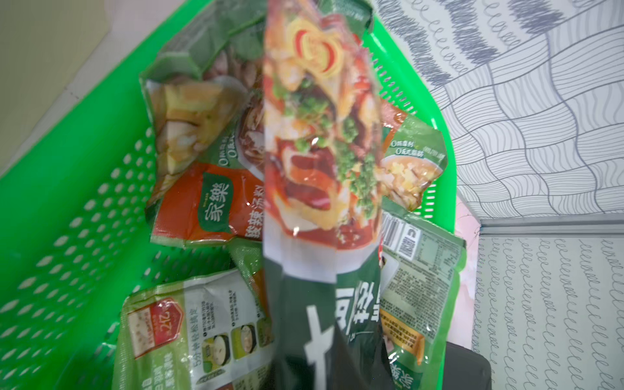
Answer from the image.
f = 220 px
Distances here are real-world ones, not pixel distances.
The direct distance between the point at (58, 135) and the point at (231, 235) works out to 10.5 cm.
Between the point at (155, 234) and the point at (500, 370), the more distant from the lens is the point at (500, 370).
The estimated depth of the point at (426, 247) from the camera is 19.8 cm.
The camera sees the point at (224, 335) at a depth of 14.5 cm.
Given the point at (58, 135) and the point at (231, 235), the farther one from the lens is the point at (231, 235).
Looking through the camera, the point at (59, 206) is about 7.7 cm away.
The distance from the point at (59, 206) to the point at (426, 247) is 23.3 cm.
